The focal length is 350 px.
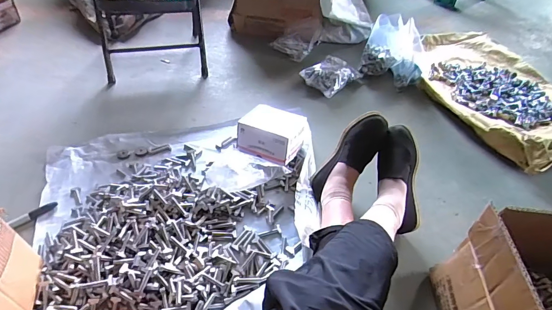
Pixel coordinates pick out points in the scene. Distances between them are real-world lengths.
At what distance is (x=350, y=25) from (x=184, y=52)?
661mm

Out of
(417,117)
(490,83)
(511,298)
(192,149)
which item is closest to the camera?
(511,298)

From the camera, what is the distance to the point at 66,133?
0.98 metres

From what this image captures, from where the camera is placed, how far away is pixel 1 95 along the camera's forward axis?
1.09m

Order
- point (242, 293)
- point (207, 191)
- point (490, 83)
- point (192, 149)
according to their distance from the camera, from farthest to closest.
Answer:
1. point (490, 83)
2. point (192, 149)
3. point (207, 191)
4. point (242, 293)

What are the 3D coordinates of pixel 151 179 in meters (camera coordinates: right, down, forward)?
(-0.300, 0.058, 0.829)

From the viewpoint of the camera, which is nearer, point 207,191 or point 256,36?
point 207,191

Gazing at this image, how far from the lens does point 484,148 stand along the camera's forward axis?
3.355ft

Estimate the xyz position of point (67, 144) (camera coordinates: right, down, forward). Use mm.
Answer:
(-572, -28, 945)

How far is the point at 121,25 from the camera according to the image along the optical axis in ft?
4.48

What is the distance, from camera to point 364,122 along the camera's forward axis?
2.540ft

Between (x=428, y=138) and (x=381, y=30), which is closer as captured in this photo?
(x=428, y=138)

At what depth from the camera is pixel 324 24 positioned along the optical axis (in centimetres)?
139.1

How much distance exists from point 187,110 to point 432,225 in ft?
2.54

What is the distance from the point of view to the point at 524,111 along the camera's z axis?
111.3 cm

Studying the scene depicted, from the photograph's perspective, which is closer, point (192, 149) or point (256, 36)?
point (192, 149)

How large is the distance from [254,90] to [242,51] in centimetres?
28.7

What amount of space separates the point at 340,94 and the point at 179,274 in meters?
0.80

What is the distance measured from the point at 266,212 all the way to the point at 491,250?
0.46 m

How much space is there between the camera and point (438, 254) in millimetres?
765

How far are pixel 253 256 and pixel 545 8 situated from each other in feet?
6.38

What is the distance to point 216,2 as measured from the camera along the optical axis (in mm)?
1500

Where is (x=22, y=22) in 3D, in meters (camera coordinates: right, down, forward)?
(-1.026, -0.535, 1.396)
